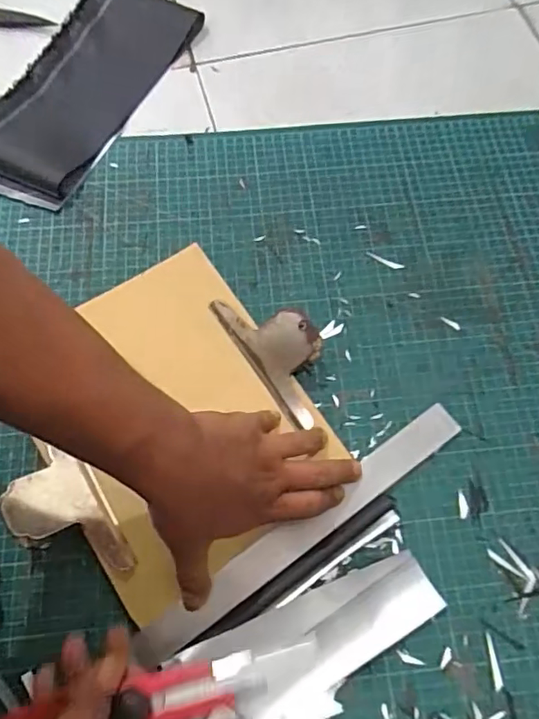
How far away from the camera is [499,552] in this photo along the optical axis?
42.3cm

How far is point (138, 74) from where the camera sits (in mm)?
623

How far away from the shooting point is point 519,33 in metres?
0.64

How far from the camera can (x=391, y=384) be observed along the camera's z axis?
0.47m

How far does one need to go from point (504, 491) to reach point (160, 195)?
415 millimetres

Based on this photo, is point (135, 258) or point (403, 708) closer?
point (403, 708)

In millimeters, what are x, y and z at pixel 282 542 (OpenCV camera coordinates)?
(10, 138, 418)

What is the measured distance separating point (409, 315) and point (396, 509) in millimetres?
171

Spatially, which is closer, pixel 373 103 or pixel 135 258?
pixel 135 258

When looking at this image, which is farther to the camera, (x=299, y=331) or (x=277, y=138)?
(x=277, y=138)

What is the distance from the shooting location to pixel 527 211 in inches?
21.30

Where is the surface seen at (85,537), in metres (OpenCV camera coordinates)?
(-0.136, 0.131, 0.409)

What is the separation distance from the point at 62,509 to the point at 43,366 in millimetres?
193

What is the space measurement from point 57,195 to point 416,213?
1.157 ft

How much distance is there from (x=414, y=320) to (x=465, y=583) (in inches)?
8.58

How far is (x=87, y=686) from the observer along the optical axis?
0.988 feet

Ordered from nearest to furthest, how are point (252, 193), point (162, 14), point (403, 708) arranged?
1. point (403, 708)
2. point (252, 193)
3. point (162, 14)

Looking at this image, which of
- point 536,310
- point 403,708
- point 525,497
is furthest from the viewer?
point 536,310

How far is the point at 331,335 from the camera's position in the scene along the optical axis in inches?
19.27

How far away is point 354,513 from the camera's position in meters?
0.43

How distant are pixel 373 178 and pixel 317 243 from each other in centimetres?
9.8

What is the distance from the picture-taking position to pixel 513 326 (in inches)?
19.38

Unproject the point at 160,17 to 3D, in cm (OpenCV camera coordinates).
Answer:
(-12.3, -39.0, 62.2)
